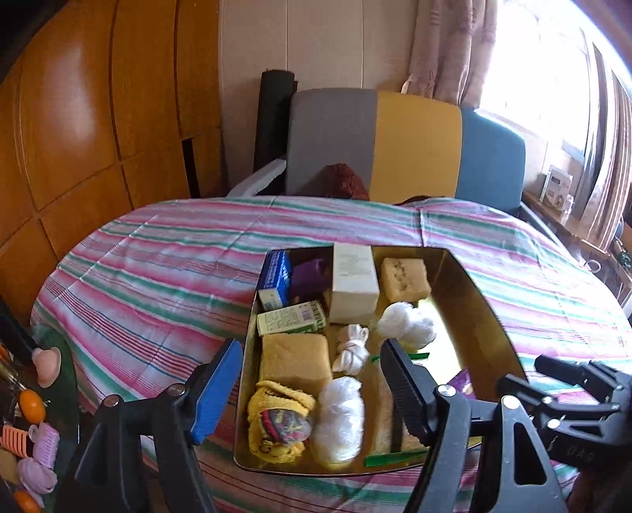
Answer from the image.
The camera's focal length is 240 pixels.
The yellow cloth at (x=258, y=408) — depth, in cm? 16.8 centimeters
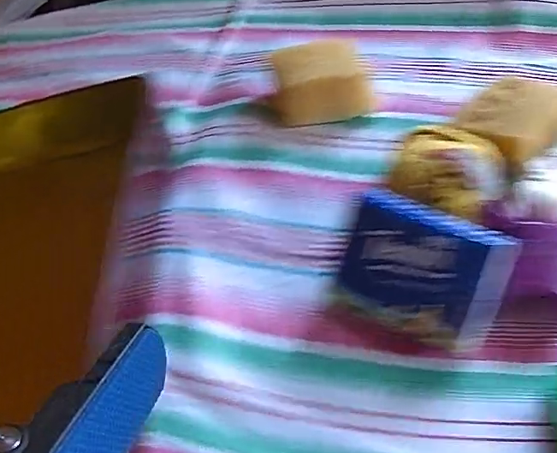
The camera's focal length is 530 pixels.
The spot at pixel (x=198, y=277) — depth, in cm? 28.9 centimeters
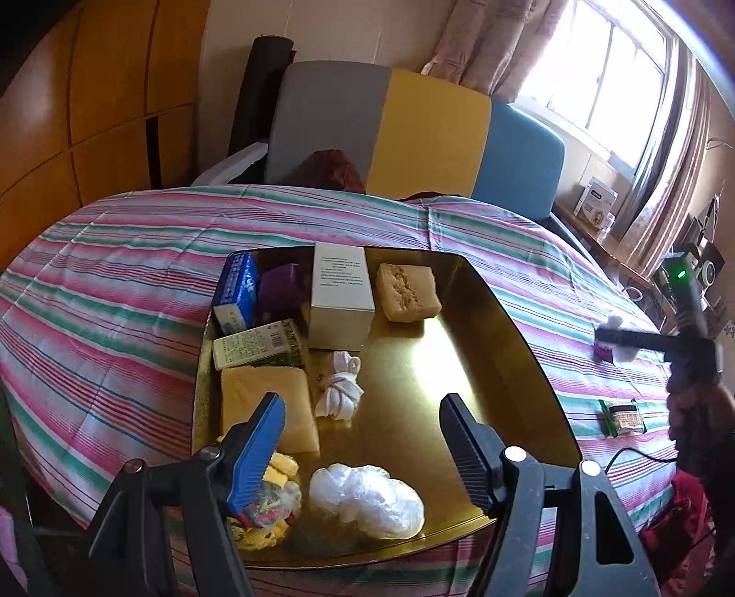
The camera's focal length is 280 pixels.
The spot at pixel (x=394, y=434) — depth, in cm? 21.8 centimeters
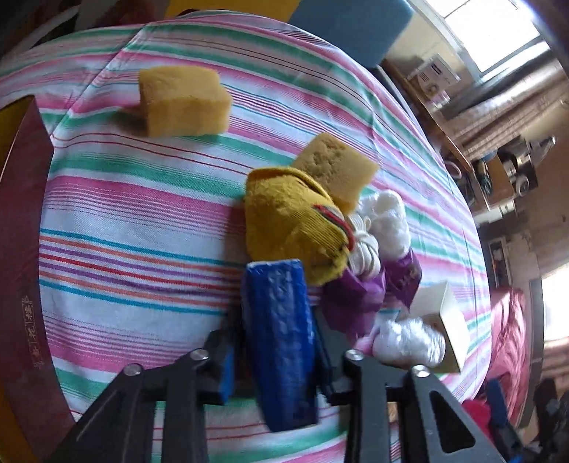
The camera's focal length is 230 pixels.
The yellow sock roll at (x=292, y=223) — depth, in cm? 11.7 centimeters
